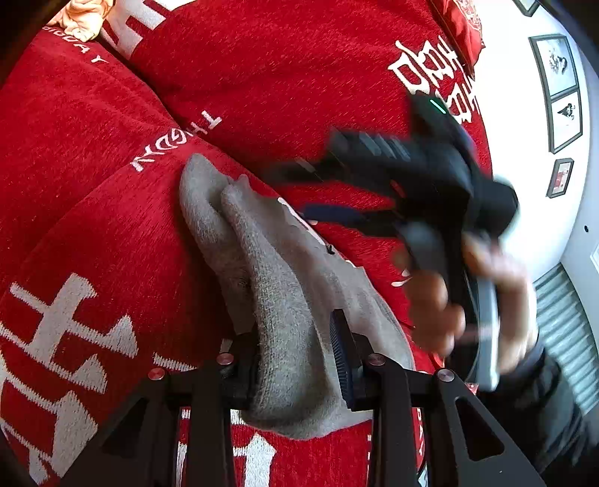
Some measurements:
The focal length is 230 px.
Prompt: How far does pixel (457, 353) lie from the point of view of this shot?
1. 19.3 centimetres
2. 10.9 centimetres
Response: 2.

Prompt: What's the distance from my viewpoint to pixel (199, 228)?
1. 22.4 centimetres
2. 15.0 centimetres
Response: 2.

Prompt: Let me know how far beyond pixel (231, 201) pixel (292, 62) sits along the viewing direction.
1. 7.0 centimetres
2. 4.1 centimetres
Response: 1.

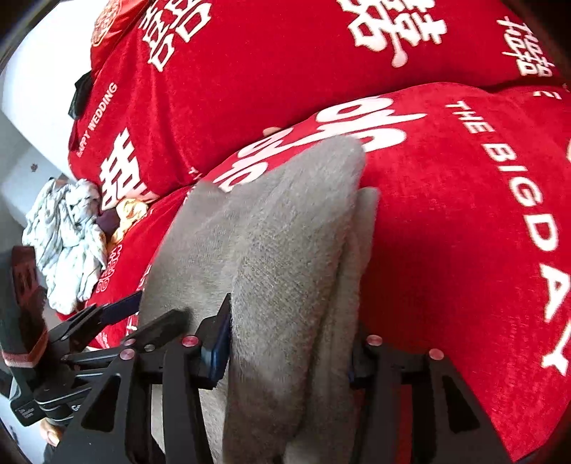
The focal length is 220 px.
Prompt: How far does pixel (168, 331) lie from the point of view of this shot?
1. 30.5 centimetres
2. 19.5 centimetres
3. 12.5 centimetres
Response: 3.

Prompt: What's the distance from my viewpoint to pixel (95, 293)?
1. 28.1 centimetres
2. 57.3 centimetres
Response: 2.

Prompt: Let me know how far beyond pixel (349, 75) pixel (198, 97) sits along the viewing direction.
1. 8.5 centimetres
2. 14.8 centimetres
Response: 1.

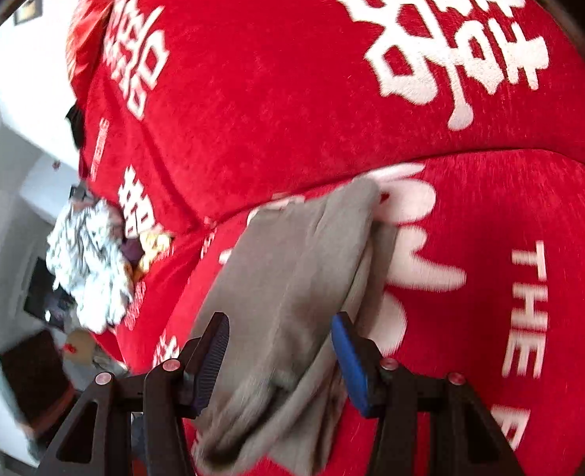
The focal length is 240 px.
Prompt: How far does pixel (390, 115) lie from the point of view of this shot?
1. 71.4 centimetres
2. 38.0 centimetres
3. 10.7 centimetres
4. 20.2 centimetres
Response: 4.

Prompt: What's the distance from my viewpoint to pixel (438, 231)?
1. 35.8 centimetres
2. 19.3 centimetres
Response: 2.

